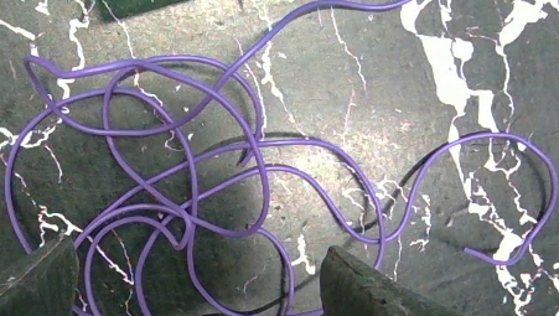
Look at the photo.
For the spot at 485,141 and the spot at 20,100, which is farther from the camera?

the spot at 485,141

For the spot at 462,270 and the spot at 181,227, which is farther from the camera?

the spot at 462,270

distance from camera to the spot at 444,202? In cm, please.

20.9 centimetres

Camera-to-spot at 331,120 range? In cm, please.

19.3 centimetres

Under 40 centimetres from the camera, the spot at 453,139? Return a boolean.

true

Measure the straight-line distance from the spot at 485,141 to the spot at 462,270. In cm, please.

5.0 centimetres

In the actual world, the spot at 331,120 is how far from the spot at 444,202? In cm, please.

5.4 centimetres

